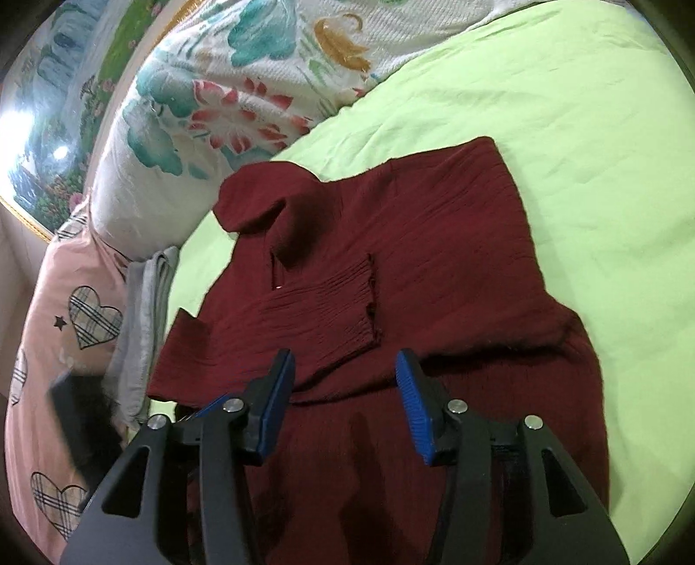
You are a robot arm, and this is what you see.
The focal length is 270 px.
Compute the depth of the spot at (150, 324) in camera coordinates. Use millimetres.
534 mm.

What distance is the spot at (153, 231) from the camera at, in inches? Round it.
23 in.

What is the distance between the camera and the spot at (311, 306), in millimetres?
244 mm.

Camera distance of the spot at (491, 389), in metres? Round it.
0.11 m.

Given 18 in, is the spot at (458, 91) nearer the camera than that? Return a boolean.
True

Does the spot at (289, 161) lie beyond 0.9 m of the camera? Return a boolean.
False

